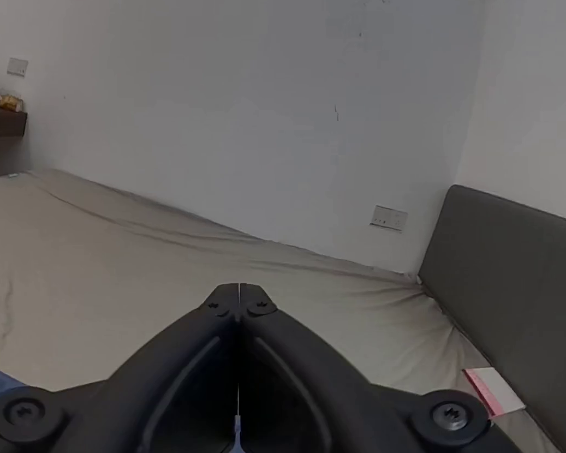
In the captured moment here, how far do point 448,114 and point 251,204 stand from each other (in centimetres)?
106.0

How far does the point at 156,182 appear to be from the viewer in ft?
4.549

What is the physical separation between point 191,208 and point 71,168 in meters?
0.703

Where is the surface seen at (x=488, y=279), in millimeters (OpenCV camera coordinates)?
(749, 229, 990)

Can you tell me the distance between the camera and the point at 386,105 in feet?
4.306

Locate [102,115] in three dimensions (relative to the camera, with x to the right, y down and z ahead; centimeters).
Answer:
(-89.5, -52.1, 127.9)

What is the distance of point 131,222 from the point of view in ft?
3.703

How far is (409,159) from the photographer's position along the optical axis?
4.559 ft

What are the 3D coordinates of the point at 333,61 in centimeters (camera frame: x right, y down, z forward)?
(24.6, -72.5, 124.8)

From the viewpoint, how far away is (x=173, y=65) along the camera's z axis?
4.017ft

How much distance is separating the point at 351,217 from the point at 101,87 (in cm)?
139.3

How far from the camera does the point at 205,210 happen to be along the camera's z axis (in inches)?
56.45

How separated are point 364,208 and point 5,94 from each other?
7.029 feet

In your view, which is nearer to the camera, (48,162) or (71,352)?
(71,352)

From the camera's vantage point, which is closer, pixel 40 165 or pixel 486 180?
pixel 486 180

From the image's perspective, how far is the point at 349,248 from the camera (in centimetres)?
150.8

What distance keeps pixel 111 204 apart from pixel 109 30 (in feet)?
2.910

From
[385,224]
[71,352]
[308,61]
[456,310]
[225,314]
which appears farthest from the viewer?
[385,224]

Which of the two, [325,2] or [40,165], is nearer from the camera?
[325,2]

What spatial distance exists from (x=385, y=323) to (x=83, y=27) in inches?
75.89

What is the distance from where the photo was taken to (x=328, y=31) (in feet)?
3.949

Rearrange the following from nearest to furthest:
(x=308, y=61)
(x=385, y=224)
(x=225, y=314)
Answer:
1. (x=225, y=314)
2. (x=308, y=61)
3. (x=385, y=224)

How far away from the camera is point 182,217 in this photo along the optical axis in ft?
4.474
